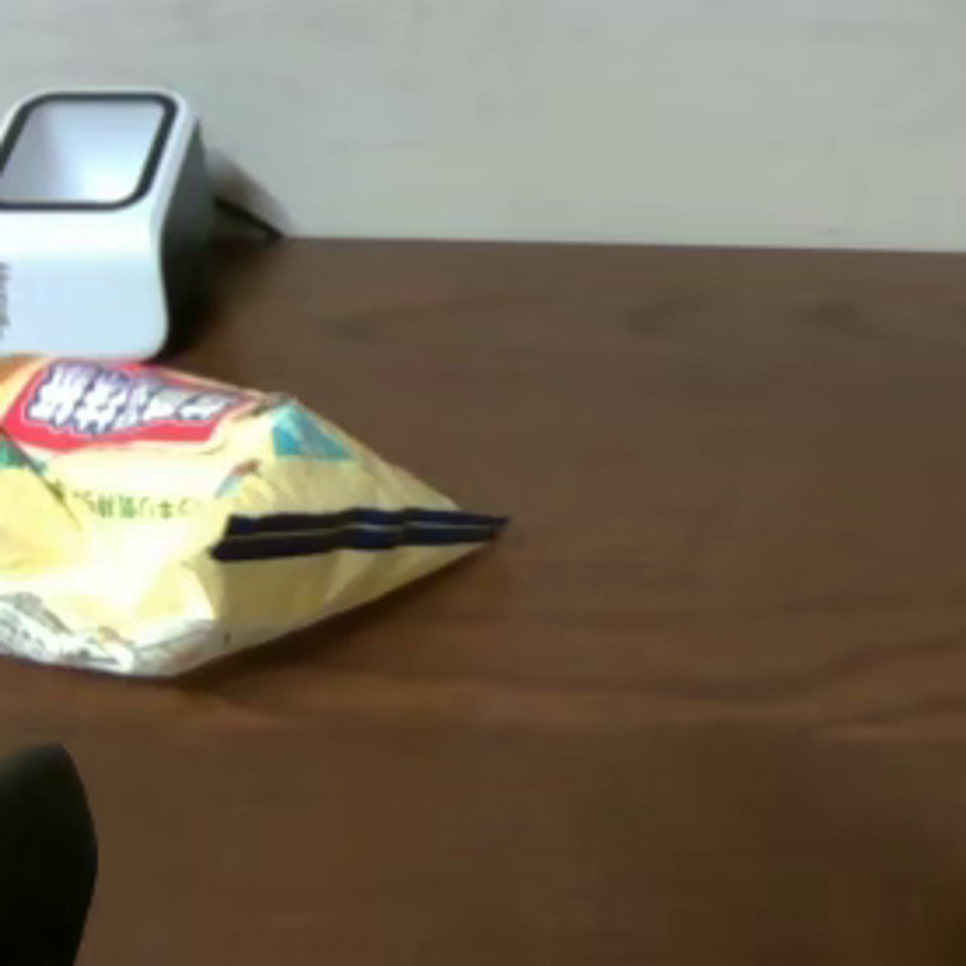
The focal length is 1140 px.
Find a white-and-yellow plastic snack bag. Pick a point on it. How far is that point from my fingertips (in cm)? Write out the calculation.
Where the fingertips would meet: pixel (645, 846), depth ≈ 9.5 cm
White-and-yellow plastic snack bag: pixel (124, 516), depth ≈ 32.6 cm
Ahead = object depth - fingertip depth = 32.6 - 9.5 = 23.1 cm
Right of the fingertips ≈ -15.1 cm
Down from the fingertips ≈ -1.0 cm
Straight-line distance = √(ahead² + right² + down²) = √(23.1² + (-15.1)² + (-1.0)²) = 27.6 cm
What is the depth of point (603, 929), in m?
0.268
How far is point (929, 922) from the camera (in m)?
0.271
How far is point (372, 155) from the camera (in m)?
0.592
